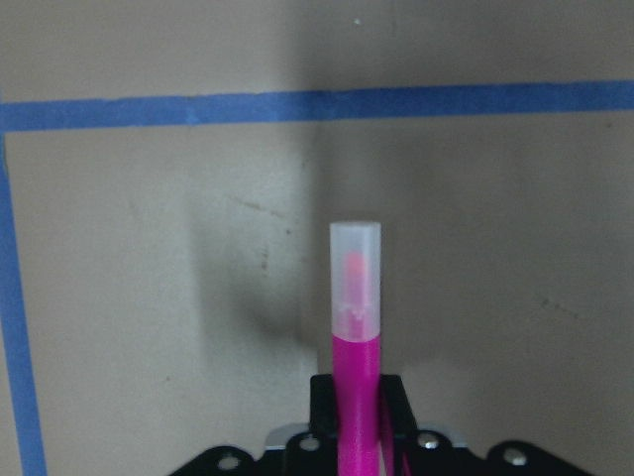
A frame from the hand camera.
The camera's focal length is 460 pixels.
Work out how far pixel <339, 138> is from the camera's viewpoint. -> It's 162 millimeters away.
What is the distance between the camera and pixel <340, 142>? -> Maybe 162 millimeters.
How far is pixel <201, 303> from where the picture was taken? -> Its depth is about 171 millimeters.
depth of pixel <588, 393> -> About 176 millimeters.
